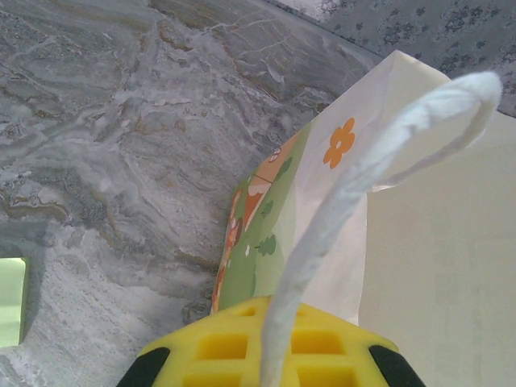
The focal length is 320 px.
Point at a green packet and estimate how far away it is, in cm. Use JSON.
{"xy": [13, 268], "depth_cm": 28.5}
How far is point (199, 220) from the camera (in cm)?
36.2
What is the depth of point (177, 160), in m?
0.37
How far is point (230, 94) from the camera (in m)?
0.41
